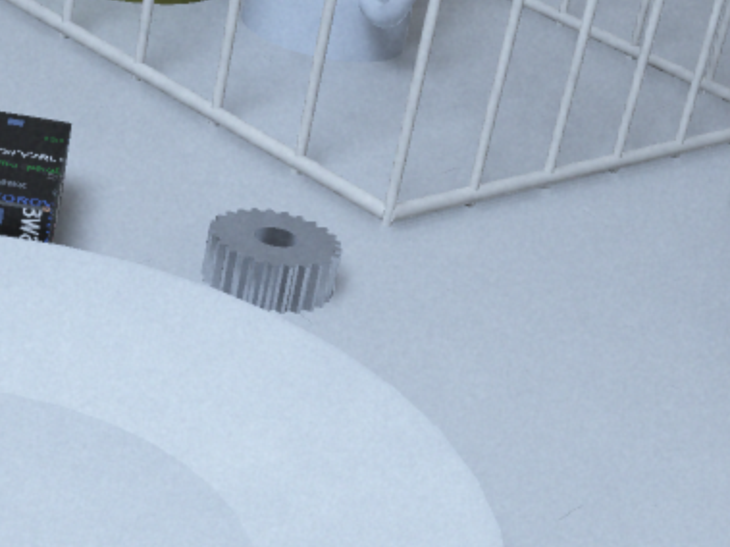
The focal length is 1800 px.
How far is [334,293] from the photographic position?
0.581 meters

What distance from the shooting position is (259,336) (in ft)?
1.646

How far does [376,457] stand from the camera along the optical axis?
46.1cm

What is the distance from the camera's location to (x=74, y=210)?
599 millimetres

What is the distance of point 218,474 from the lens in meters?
0.462

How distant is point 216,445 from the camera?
47.1cm

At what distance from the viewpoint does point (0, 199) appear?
20.67 inches

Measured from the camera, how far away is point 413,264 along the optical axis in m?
0.613
